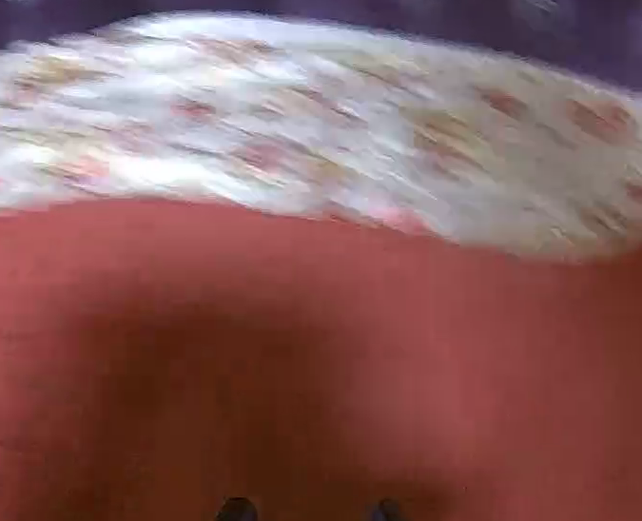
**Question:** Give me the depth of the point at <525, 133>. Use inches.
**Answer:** Close to 16.3 in.

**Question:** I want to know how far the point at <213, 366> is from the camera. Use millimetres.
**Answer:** 243 mm, roughly.

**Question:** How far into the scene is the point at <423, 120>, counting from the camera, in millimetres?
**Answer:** The camera is 412 mm from the point at <423, 120>.

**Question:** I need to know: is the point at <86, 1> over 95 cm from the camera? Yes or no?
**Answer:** no

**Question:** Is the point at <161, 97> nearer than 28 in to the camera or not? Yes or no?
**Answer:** yes

